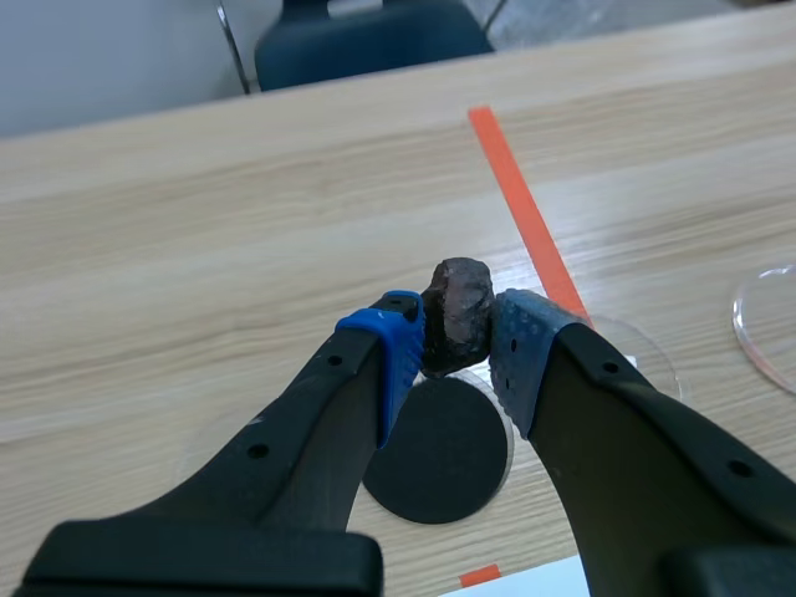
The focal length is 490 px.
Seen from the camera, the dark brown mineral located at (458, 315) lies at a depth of 13.4 centimeters.
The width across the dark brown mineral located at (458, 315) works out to 1.8 centimeters.
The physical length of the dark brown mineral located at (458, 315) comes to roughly 3.2 centimeters.
